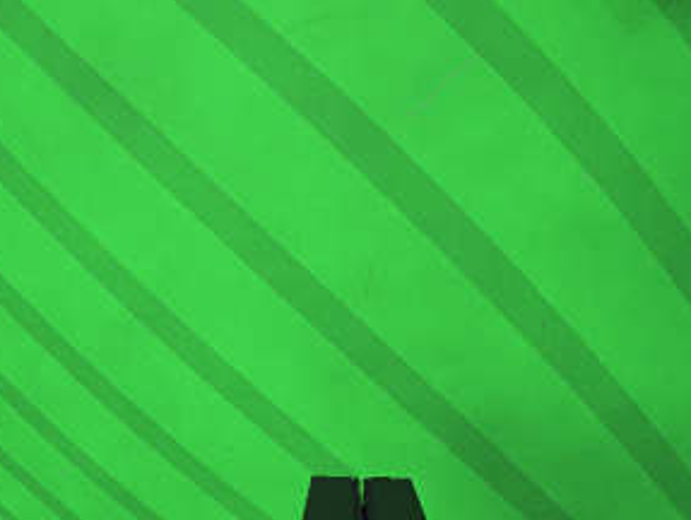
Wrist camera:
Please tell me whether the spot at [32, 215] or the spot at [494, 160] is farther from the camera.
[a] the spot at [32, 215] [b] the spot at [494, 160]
[a]
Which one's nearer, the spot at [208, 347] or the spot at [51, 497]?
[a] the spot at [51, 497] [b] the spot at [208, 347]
[b]
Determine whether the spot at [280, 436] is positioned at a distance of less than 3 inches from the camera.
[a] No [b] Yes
[a]
